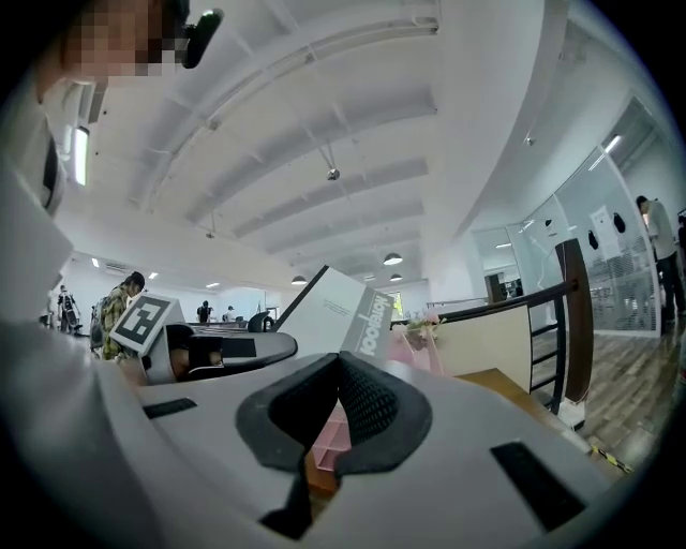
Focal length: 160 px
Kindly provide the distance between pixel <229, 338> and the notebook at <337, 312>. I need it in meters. Estimated: 0.14 m.
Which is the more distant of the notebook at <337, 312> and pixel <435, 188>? I think pixel <435, 188>.
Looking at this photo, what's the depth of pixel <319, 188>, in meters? Maybe 3.40 m.
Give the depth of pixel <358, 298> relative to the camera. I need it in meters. That's 0.26 m.
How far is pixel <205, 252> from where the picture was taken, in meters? It's roughly 4.08 m from the lens.
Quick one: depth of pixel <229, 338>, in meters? It's roughly 0.13 m from the lens.
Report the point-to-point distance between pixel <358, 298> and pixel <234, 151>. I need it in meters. Roughly 3.22 m in a straight line.
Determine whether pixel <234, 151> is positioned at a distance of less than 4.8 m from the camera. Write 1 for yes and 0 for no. 1
